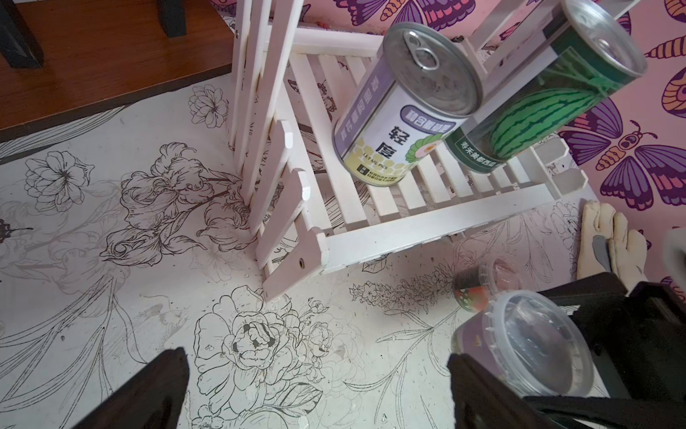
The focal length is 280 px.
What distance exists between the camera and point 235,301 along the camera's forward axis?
27.8cm

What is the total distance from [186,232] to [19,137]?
183 mm

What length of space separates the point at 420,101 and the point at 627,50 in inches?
6.82

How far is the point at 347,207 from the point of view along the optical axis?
21.5 centimetres

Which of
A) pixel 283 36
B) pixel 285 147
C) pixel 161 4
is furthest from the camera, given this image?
pixel 161 4

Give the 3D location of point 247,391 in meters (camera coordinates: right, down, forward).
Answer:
(-0.091, 0.156, 0.256)

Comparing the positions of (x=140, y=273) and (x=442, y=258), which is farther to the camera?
(x=442, y=258)

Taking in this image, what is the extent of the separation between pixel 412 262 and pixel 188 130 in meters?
0.328

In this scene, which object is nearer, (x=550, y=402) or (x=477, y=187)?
(x=550, y=402)

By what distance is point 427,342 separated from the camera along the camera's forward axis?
0.352 metres

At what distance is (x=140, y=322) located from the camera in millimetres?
239

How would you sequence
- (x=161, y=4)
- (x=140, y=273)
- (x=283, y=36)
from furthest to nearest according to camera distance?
(x=161, y=4) → (x=140, y=273) → (x=283, y=36)

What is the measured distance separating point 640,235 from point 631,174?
0.388 ft

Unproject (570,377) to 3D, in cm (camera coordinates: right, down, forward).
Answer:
(14.7, 9.9, 19.7)

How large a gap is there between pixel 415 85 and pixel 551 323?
7.31 inches

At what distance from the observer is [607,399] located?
0.566 ft

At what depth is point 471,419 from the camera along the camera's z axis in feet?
0.293

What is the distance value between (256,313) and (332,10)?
19.79 inches

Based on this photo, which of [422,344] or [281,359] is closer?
[281,359]

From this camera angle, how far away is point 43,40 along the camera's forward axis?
0.274 m

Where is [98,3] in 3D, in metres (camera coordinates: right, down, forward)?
(-0.307, -0.248, 0.316)

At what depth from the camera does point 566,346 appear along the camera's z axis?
0.683 feet

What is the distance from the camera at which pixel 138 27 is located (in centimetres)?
32.7
